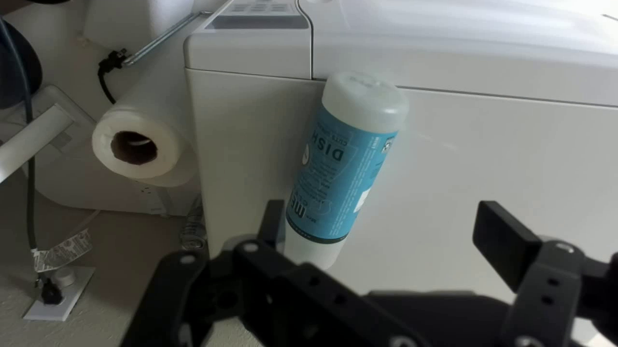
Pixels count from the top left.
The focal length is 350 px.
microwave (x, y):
(x=483, y=159)
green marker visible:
nope
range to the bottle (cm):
26.0
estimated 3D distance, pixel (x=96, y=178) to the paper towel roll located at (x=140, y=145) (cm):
46.8
